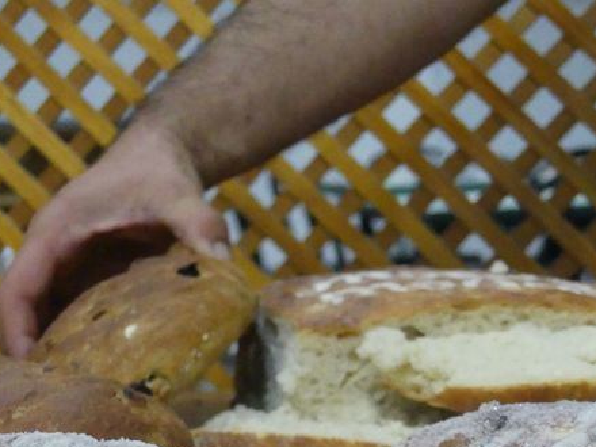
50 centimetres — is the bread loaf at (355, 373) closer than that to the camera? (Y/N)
N.
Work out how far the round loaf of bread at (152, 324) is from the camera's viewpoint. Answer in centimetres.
Roughly 113.3 centimetres from the viewpoint.
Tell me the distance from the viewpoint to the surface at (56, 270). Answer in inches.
It's about 51.2 inches away.
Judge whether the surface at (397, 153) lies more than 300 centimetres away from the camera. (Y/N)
N.
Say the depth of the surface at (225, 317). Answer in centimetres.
115.3 centimetres.
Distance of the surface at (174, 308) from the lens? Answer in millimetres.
Approximately 1140 millimetres.
